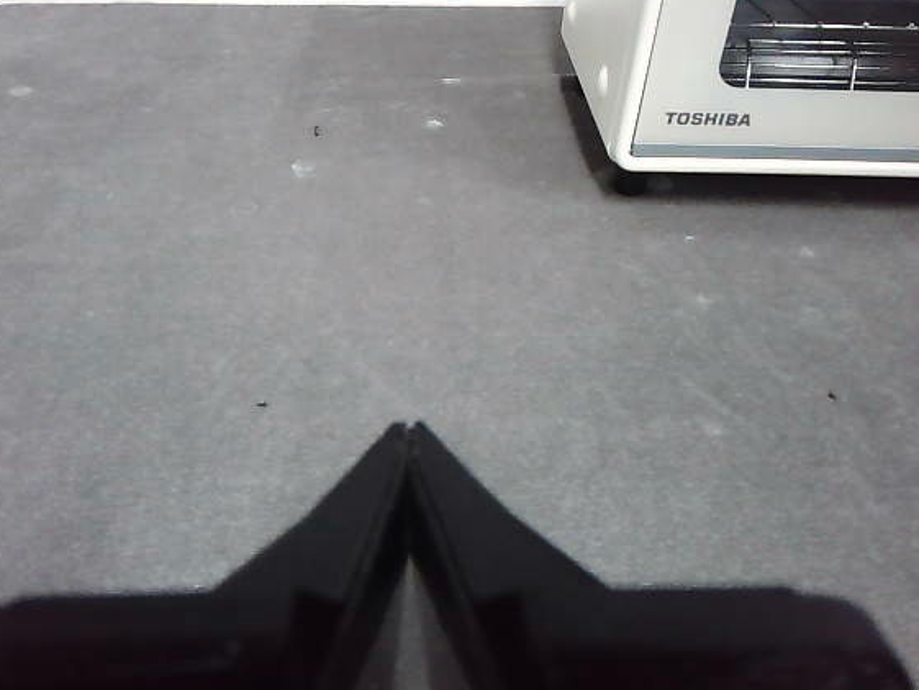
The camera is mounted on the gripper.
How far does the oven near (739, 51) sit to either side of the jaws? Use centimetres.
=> Right: 15.2 cm
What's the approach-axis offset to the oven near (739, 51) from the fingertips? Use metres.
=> 0.258 m
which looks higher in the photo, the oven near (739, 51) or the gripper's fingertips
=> The oven near (739, 51)
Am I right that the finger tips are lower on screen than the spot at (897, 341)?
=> Yes
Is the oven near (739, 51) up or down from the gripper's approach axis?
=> Up
